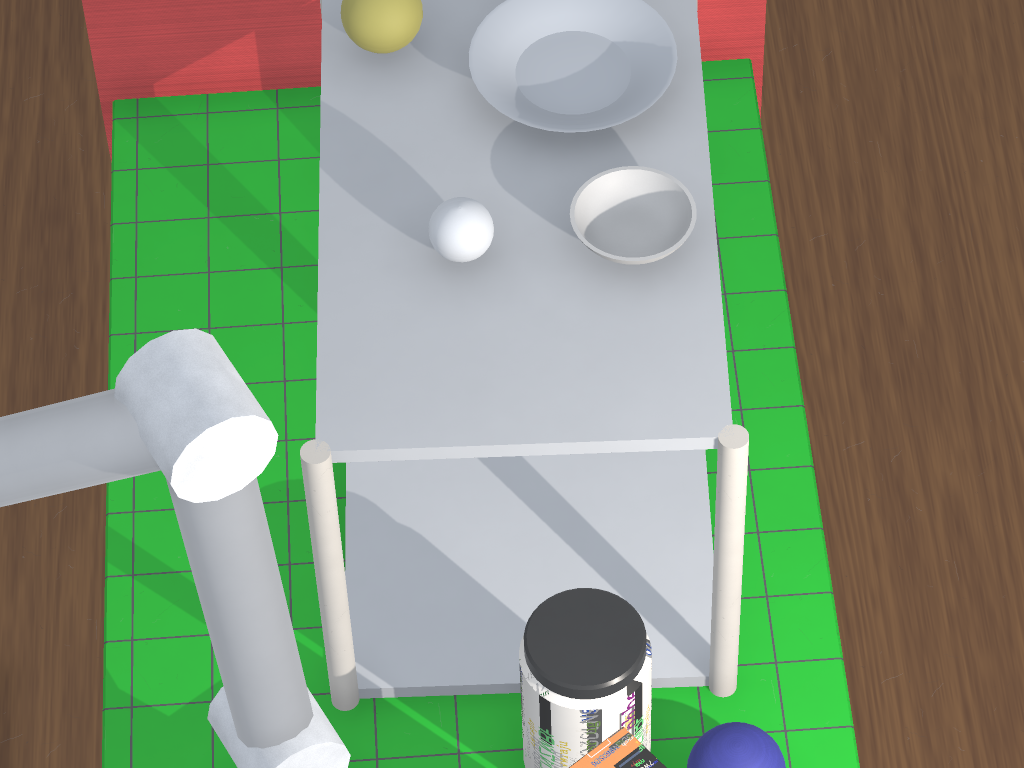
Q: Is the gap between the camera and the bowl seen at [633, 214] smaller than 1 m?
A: Nope.
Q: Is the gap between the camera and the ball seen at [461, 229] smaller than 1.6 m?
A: Nope.
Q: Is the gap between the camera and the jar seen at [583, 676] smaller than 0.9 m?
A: Nope.
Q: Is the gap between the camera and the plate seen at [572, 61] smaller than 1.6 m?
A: Nope.
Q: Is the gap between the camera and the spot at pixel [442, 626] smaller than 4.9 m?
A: Yep.
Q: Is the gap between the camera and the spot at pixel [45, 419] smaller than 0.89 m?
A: Nope.
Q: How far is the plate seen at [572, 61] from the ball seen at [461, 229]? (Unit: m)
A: 0.20
